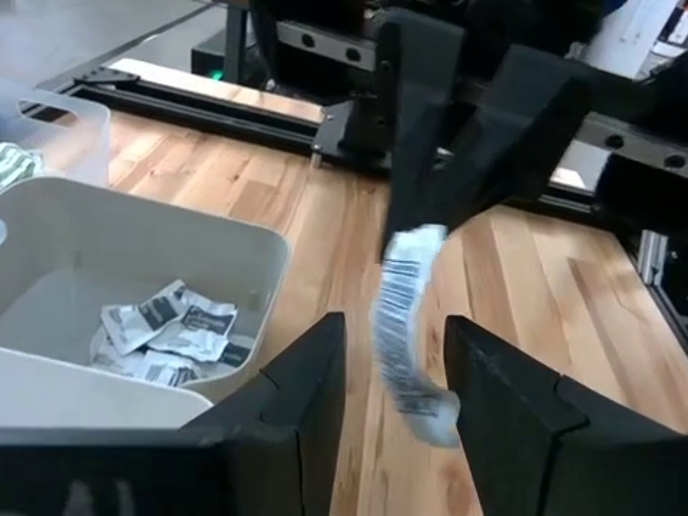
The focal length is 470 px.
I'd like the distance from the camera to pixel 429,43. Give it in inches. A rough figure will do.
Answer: 6 in.
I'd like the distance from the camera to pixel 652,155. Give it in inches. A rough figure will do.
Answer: 6 in.
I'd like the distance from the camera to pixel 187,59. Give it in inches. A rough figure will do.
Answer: 119 in.
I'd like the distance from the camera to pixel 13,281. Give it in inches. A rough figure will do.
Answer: 13 in.
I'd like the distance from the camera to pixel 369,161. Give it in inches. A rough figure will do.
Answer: 23 in.
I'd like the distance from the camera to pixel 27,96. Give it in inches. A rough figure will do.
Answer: 17 in.
